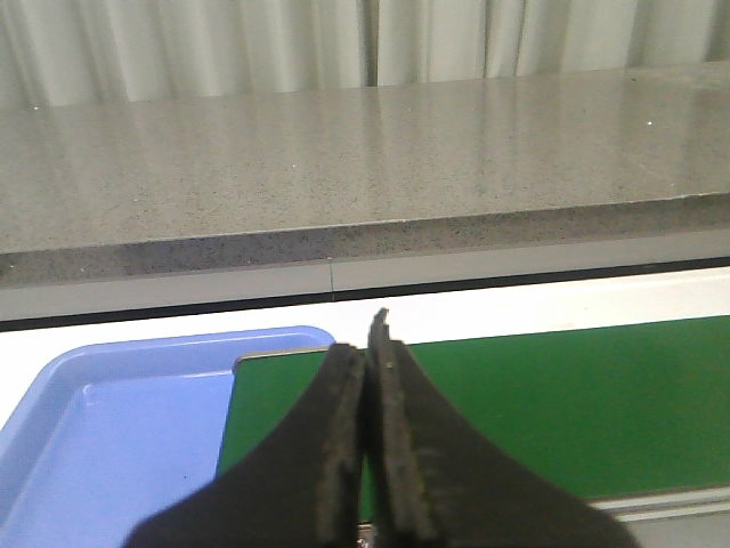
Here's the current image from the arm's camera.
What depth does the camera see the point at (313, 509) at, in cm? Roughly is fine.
Around 6 centimetres

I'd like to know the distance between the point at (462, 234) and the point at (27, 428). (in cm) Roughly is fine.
Around 43 centimetres

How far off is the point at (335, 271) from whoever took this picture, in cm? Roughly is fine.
Around 61 centimetres

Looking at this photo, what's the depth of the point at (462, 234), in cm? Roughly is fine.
Around 59 centimetres

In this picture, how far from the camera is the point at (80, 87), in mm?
Around 1148 millimetres

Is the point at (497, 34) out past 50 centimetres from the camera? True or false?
True

